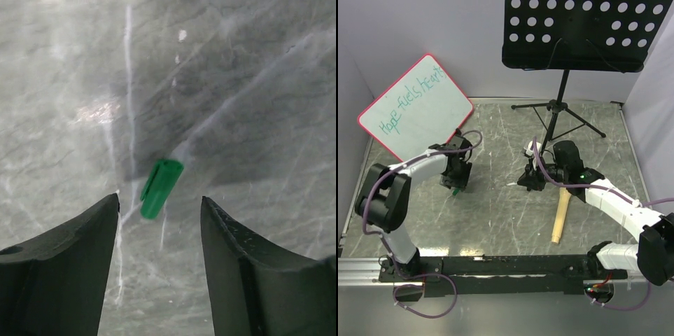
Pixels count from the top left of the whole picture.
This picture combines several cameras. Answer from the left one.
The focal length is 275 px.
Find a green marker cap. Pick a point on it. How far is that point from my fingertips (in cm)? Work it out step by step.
Where the fingertips would meet: at (158, 202), depth ≈ 14.9 cm
Green marker cap: at (160, 187), depth ≈ 15.5 cm
Forward = object depth − fingertip depth = 15.5 − 14.9 = 0.6 cm
Right of the fingertips ≈ 0.1 cm
Down from the fingertips ≈ -0.7 cm
Total distance = √(forward² + right² + down²) = √(0.6² + 0.1² + (-0.7)²) = 0.9 cm
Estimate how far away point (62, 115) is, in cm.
14.1
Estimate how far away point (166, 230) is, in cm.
18.6
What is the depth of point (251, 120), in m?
0.138
